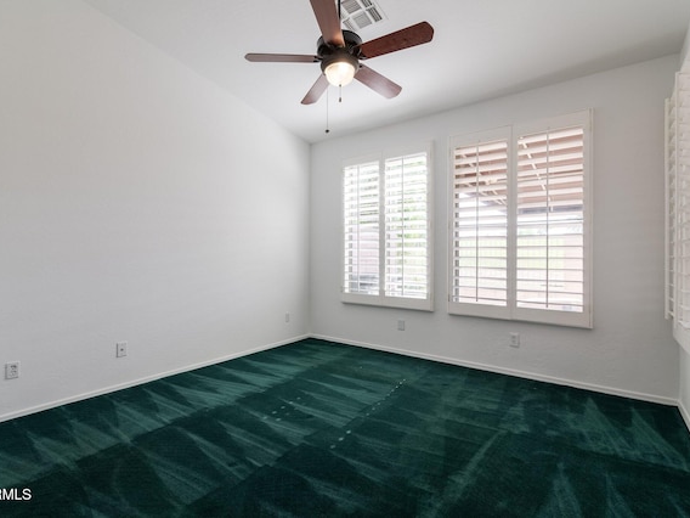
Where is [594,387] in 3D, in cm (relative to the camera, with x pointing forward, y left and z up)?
(328, -223, -115)

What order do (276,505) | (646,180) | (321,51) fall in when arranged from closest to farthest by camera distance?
(276,505), (321,51), (646,180)

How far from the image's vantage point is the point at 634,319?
10.3 feet

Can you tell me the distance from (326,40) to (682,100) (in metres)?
2.40

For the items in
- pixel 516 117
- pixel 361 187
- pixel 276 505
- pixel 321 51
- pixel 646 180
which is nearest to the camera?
pixel 276 505

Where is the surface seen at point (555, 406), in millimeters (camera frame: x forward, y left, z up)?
(2925, -1683, -1183)

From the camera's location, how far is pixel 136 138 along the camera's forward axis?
3188mm

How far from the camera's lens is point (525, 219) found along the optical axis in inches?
140

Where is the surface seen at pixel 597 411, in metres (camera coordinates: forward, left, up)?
(2.84, -1.95, -1.18)

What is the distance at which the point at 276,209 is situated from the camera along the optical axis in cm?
474

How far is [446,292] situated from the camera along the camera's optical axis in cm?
408

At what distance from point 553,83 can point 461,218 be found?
1507mm

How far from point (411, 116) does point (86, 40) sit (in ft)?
10.6

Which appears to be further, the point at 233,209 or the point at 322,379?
the point at 233,209

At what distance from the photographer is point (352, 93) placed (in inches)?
148

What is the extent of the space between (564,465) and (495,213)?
2329mm

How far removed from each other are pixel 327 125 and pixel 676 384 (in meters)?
4.36

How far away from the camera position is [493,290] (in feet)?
12.2

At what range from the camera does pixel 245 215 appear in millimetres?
4292

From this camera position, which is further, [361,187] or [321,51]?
[361,187]

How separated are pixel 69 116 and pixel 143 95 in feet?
2.29

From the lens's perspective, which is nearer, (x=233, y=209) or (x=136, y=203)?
(x=136, y=203)

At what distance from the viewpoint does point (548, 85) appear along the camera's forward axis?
354 centimetres
